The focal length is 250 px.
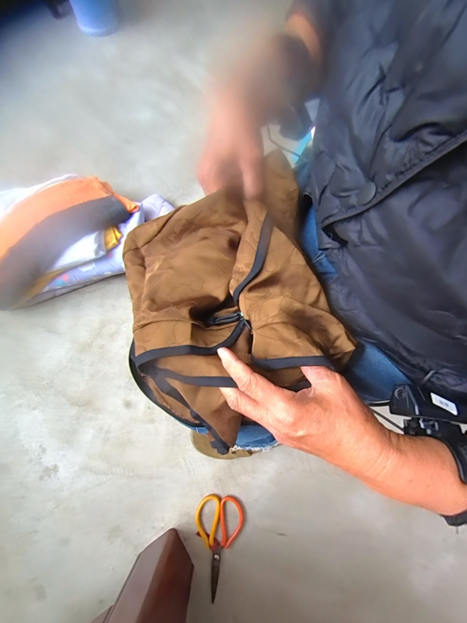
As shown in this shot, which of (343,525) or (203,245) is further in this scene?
(343,525)

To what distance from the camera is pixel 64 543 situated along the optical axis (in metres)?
0.583

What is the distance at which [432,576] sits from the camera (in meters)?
0.583

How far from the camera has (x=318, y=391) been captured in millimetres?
223

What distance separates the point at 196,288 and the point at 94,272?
20.97 inches

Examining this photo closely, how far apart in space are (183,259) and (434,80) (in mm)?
233

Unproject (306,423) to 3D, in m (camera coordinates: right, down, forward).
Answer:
(0.058, 0.090, 0.202)

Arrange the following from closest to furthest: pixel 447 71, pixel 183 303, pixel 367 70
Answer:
pixel 447 71 < pixel 367 70 < pixel 183 303

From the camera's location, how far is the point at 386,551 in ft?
1.949

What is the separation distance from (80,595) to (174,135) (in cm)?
136.9

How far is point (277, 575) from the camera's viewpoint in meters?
0.578

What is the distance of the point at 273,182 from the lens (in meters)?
0.287

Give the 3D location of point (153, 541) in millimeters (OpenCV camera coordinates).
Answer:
(-185, 533, 581)

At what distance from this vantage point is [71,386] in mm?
674

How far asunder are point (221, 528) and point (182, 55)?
1641 millimetres

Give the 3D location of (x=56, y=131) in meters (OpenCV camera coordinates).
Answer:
(-0.619, -0.628, 0.877)

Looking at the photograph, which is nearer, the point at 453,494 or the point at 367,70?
the point at 367,70

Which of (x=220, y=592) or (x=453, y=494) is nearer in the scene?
(x=453, y=494)

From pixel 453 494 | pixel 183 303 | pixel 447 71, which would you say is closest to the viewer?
pixel 447 71

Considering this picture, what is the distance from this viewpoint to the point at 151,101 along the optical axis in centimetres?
97.4

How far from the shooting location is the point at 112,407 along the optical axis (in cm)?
66.4

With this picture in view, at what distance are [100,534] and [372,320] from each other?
761mm

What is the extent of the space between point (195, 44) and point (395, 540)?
181.6 cm
